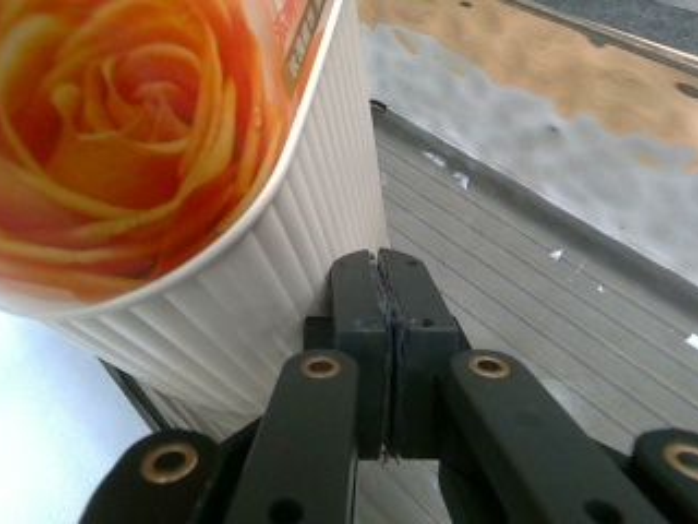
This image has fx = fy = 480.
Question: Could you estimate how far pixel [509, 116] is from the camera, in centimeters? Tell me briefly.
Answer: Pixel [509, 116] appears at a camera distance of 18.1 cm.

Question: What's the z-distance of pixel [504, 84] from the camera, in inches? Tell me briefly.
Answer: In camera coordinates, pixel [504, 84] has a depth of 6.7 in.

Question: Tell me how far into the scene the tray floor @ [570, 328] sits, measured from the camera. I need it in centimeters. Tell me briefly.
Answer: In camera coordinates, the tray floor @ [570, 328] has a depth of 16.9 cm.

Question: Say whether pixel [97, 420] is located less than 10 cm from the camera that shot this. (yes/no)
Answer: no

